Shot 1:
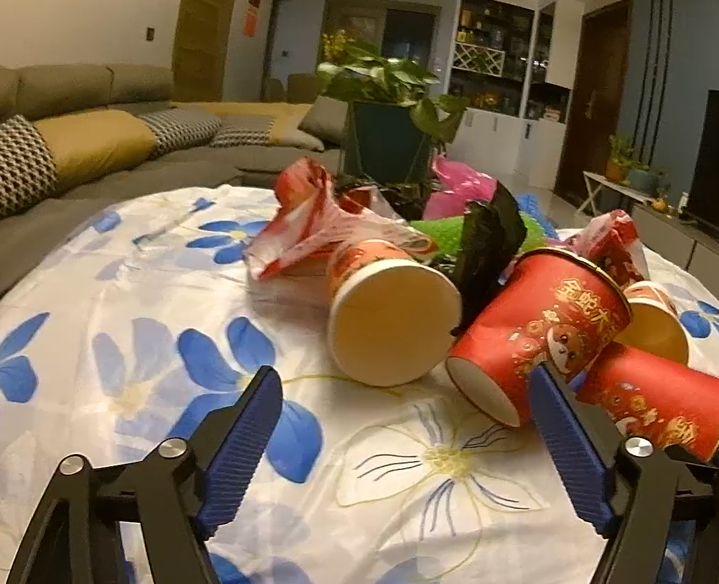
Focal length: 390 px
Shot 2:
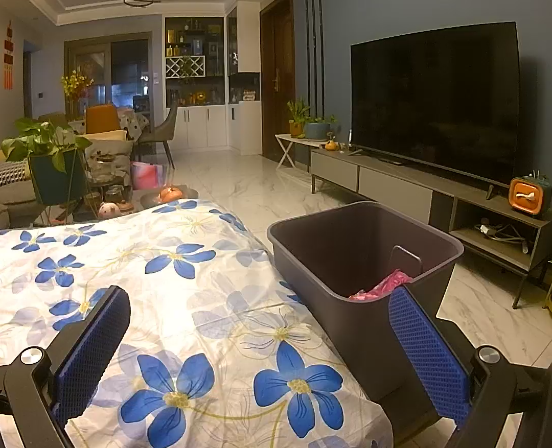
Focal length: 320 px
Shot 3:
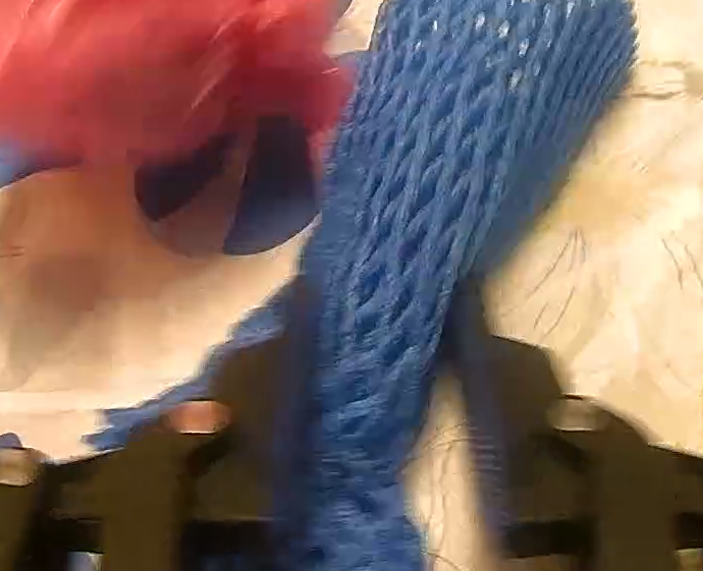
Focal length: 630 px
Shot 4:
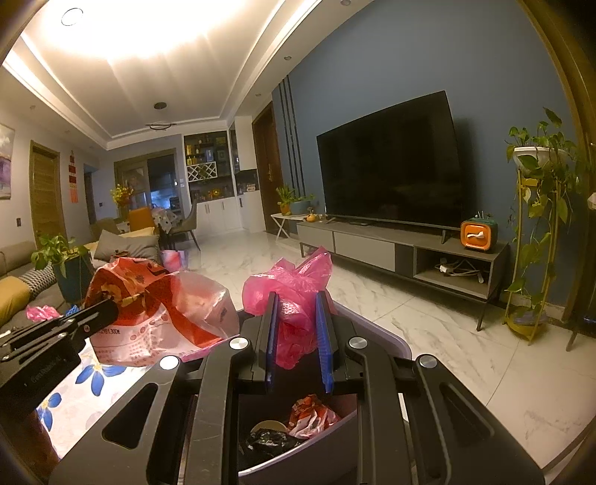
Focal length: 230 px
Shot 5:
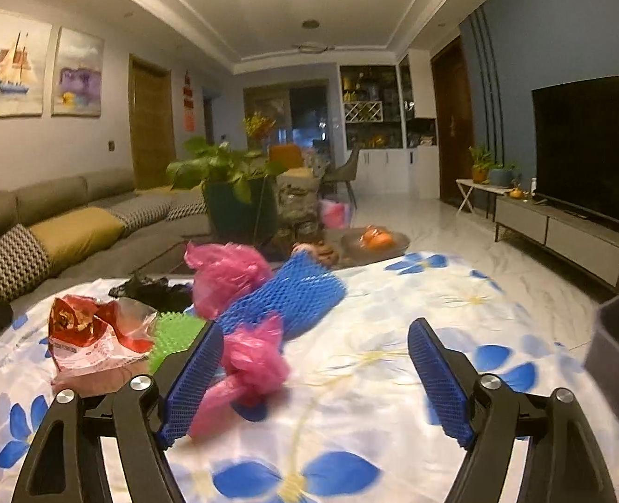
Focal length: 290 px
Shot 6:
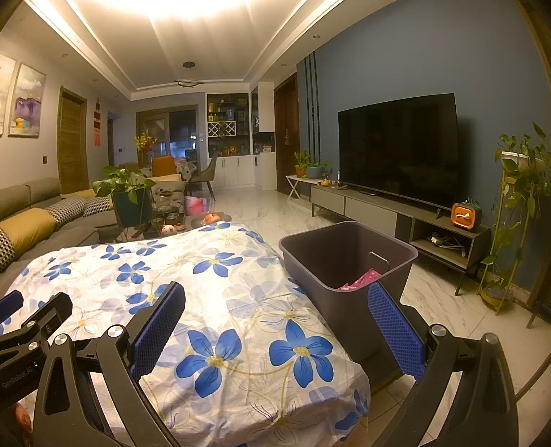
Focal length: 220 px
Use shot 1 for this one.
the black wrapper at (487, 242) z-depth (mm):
220
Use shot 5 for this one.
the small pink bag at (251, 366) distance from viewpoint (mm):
189
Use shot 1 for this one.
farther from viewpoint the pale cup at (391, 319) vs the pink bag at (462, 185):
pink bag
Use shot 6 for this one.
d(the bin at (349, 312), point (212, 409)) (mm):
250
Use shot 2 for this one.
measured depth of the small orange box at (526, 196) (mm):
1020
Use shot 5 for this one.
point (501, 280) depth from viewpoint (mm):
1436
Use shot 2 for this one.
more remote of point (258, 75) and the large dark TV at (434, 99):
point (258, 75)
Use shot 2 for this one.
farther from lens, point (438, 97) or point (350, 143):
point (350, 143)
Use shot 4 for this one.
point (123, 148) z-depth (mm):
3706
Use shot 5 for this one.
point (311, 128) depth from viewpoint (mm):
4748
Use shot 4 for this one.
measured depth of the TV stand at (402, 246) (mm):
1271
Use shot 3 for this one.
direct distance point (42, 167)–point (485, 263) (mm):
121
